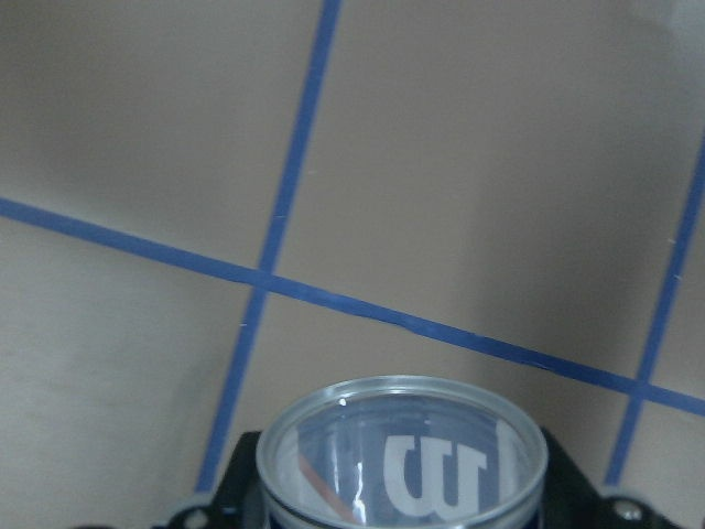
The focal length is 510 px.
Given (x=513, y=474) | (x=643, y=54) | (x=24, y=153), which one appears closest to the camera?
(x=513, y=474)

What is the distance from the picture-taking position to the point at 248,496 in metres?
0.13

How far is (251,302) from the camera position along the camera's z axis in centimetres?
28.8

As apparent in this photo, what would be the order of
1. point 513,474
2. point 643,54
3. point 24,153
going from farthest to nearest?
point 643,54 → point 24,153 → point 513,474

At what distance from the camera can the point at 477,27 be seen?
0.29 m

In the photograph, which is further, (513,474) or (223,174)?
(223,174)

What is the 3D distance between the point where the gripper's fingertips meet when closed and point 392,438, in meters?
0.09

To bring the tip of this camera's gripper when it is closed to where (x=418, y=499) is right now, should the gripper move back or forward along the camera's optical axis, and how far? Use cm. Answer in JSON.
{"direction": "forward", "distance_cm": 7.2}

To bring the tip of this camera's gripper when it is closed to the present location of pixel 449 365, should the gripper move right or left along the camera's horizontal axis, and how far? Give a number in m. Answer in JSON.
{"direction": "right", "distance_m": 0.044}

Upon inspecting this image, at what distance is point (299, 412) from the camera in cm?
25.2

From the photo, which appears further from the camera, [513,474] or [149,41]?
[149,41]

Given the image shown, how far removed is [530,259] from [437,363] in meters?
0.08

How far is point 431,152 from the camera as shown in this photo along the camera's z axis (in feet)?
0.96

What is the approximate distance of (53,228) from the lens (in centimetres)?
27.7

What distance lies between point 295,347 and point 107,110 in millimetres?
165

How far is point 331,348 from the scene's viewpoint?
0.962 ft

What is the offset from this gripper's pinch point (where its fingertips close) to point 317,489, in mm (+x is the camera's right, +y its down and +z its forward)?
(-29, 49, 83)

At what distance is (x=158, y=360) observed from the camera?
0.936 feet

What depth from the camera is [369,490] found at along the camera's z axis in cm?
24.4

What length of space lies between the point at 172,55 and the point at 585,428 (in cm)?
32.1

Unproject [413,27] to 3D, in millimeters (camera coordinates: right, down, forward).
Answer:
(33, -134, 287)

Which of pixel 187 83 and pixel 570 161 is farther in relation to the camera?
pixel 570 161

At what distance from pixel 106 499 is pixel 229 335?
11.6 cm

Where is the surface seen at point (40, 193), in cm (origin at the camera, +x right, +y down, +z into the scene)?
(-16.9, -3.9, 27.5)

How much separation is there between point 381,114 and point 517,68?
0.08 metres

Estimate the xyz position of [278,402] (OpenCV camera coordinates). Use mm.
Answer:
(-43, 78, 292)

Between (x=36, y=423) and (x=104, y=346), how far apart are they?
57mm
